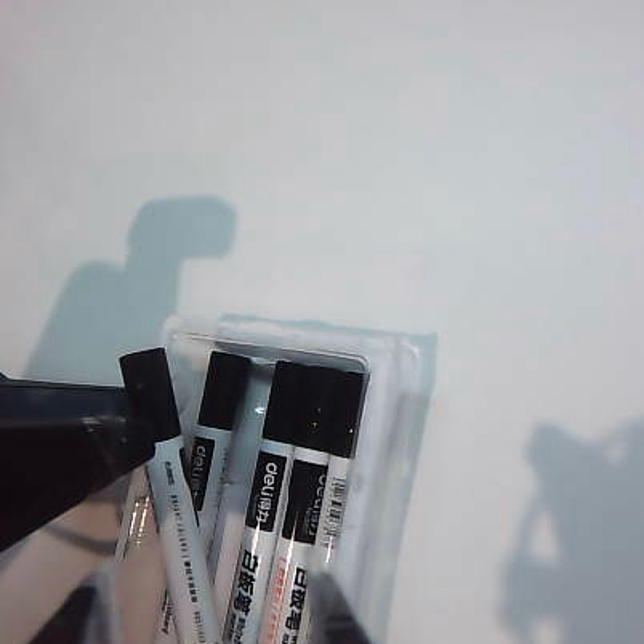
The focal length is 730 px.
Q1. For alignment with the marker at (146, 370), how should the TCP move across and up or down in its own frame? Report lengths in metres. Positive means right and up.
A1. -0.039, -0.069

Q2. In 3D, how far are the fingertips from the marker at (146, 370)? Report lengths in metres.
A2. 0.160

